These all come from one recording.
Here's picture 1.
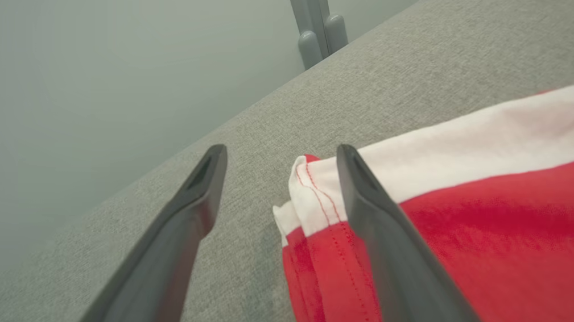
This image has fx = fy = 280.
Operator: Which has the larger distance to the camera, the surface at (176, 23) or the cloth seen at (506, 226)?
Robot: the surface at (176, 23)
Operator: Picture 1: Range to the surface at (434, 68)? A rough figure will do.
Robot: 188 millimetres
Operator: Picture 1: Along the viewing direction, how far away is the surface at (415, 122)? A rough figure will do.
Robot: 162 millimetres
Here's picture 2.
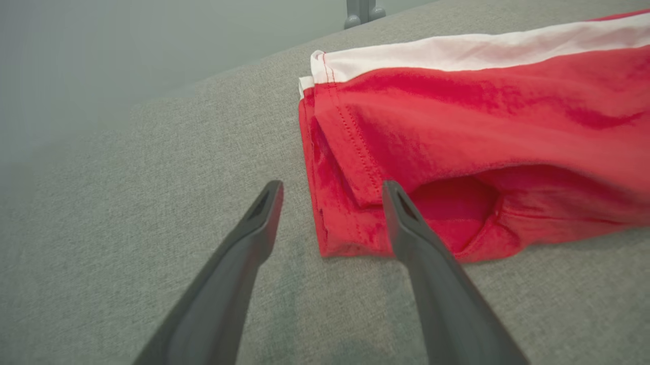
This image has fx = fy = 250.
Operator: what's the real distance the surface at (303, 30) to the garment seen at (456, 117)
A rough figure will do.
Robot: 502 millimetres
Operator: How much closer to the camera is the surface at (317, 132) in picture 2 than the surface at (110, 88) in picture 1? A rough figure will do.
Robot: 232 millimetres
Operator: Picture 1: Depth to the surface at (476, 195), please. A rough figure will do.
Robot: 104 millimetres
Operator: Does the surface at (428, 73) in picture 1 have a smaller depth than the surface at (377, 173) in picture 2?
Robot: no
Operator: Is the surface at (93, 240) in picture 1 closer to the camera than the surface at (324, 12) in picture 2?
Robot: yes
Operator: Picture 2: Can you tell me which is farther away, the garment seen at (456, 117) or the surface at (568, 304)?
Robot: the garment seen at (456, 117)
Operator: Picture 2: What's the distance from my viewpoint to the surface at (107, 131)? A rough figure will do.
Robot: 238 millimetres
